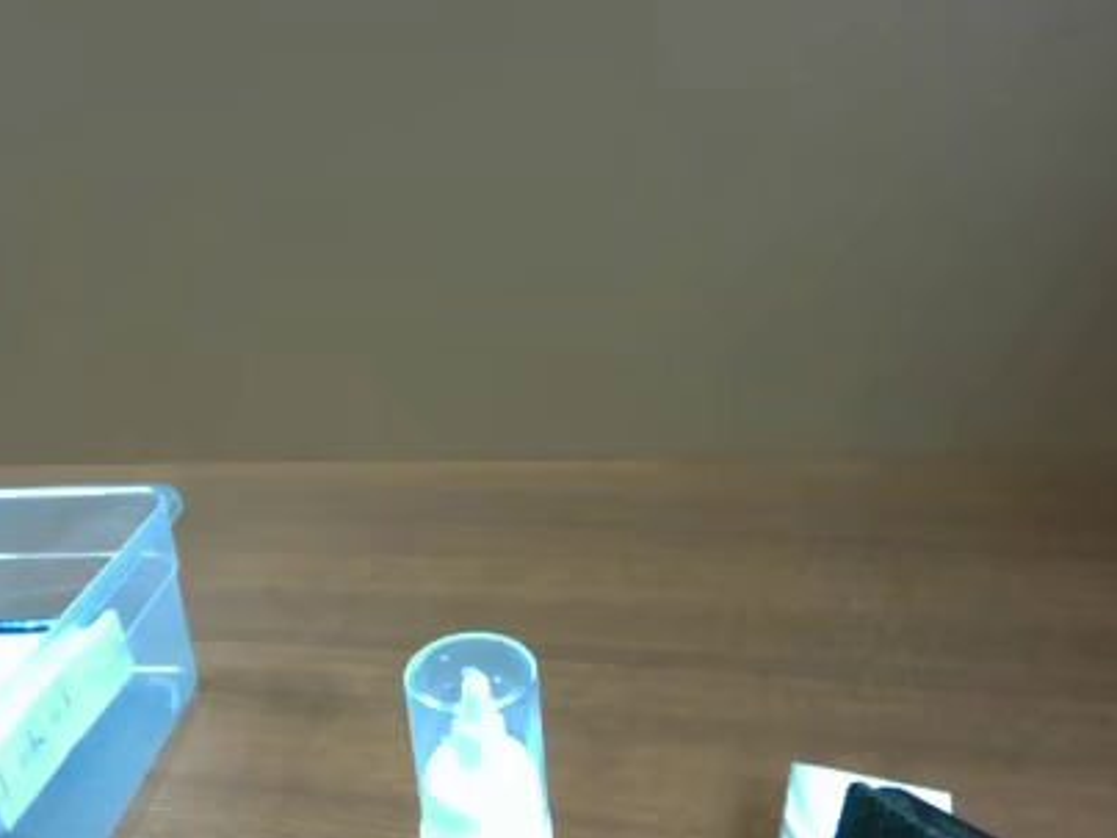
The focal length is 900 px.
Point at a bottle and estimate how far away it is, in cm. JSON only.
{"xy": [471, 673], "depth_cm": 19.4}
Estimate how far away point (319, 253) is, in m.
0.584
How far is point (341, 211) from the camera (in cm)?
56.7
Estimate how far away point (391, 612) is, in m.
0.469
